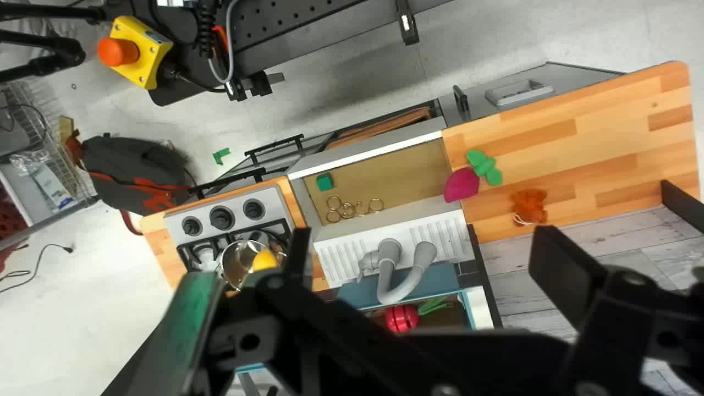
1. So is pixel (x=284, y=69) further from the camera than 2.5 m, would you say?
No
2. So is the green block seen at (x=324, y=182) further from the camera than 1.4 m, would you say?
No
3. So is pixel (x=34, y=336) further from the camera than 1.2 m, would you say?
Yes
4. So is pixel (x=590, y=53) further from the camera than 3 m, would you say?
No
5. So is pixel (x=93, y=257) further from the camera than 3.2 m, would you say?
No
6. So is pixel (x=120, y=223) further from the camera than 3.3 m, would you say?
No
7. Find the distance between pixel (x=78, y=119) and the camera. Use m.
About 1.53 m
